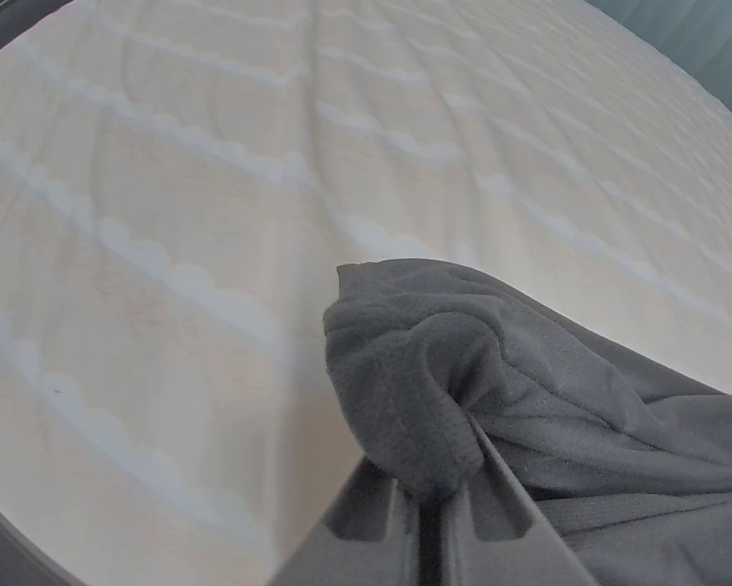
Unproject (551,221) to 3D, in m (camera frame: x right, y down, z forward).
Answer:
(0.128, -0.048, 0.196)

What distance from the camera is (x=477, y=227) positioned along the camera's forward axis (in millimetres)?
183

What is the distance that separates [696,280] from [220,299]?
1.219ft

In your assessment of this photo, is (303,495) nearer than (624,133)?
Yes

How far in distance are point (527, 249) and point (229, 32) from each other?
30.6 centimetres

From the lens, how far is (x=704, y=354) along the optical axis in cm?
17.5

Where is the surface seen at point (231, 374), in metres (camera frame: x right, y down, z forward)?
(-0.058, 0.035, 0.136)

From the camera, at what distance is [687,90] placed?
46.8cm

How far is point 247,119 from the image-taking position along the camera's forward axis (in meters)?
0.191

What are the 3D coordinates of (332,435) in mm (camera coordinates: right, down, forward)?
(-15, 59, 132)

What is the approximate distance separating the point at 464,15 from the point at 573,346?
1.363ft

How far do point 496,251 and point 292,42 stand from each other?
0.239 meters

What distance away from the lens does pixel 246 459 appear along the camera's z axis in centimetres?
12.4

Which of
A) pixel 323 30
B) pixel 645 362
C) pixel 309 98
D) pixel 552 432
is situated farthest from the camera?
pixel 323 30

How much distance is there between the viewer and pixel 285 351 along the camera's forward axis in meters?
0.142

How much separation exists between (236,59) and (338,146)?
5.11 inches

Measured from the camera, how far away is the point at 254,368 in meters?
0.138

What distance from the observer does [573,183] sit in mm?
216

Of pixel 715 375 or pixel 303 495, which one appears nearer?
pixel 303 495

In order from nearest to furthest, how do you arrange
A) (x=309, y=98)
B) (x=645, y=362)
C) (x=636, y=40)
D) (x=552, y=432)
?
1. (x=552, y=432)
2. (x=645, y=362)
3. (x=309, y=98)
4. (x=636, y=40)

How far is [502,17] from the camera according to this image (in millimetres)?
335

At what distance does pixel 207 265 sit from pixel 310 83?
152 mm

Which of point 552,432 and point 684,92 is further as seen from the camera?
point 684,92
